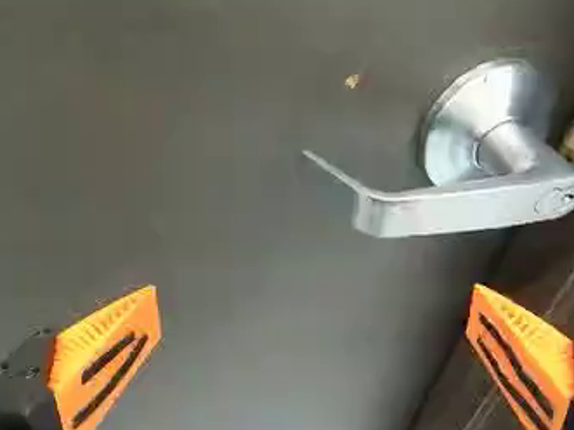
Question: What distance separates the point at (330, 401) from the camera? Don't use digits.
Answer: Thirty-eight centimetres

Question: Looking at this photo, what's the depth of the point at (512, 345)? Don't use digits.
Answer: Fourteen centimetres

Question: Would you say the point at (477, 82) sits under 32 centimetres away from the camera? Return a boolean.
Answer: True

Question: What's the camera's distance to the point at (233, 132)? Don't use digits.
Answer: Twenty centimetres

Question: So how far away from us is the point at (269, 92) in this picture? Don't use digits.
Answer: Nineteen centimetres

